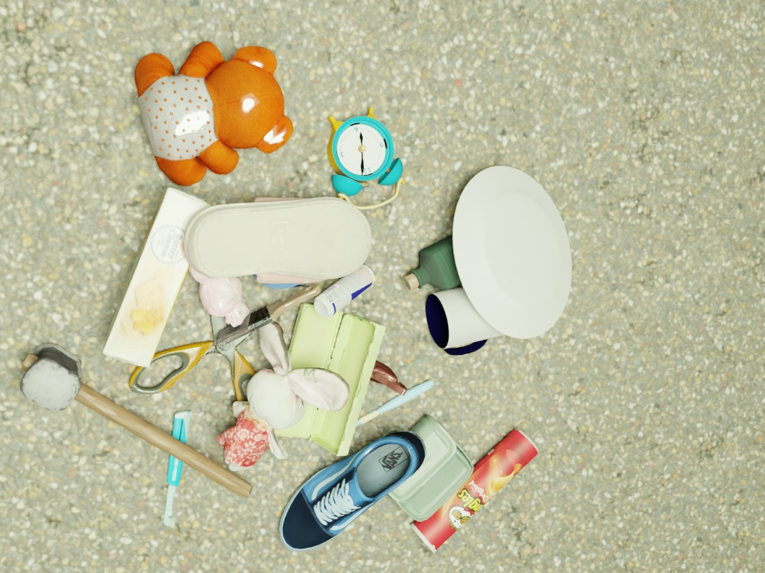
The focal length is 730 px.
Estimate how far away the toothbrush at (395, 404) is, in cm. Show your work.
Edge pixels: (356, 421), (434, 382)
True size across the line of sight ≈ 12.3 cm
Size in pixels = √((434 − 356)² + (421 − 382)²) = 87 px
Depth = focal length × true size ÷ size in pixels = 730 × 12.3 ÷ 87 = 103.2 cm
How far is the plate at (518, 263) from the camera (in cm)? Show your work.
Edge pixels: (490, 167), (534, 337)
True size across the line of sight ≈ 24.2 cm
Size in pixels = √((534 − 490)² + (337 − 167)²) = 176 px
Depth = focal length × true size ÷ size in pixels = 730 × 24.2 ÷ 176 = 100.4 cm
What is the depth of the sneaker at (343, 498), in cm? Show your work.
Edge pixels: (281, 540), (415, 435)
True size across the line of sight ≈ 22.5 cm
Size in pixels = √((415 − 281)² + (540 − 435)²) = 170 px
Depth = focal length × true size ÷ size in pixels = 730 × 22.5 ÷ 170 = 96.6 cm
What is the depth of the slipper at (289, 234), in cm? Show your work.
Edge pixels: (184, 239), (372, 239)
True size across the line of sight ≈ 23.2 cm
Size in pixels = 372 − 184 = 188 px
Depth = focal length × true size ÷ size in pixels = 730 × 23.2 ÷ 188 = 90.1 cm
